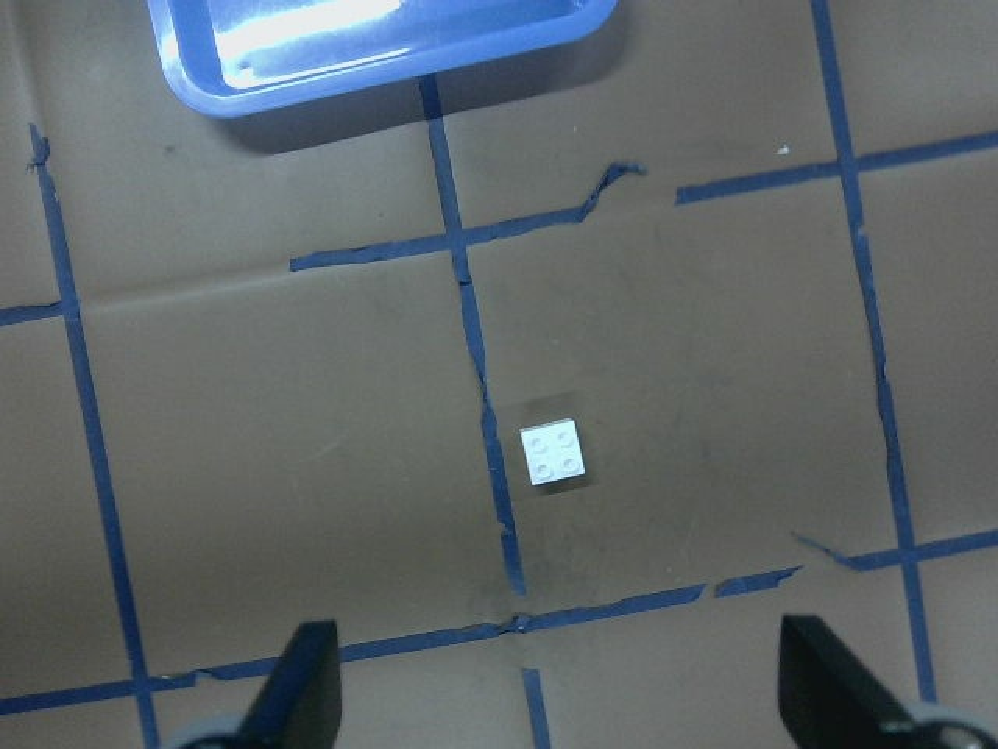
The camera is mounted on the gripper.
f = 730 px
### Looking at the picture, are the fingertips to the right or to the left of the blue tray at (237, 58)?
right

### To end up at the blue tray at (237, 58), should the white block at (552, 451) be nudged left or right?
left

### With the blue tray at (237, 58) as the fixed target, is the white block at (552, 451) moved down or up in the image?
up

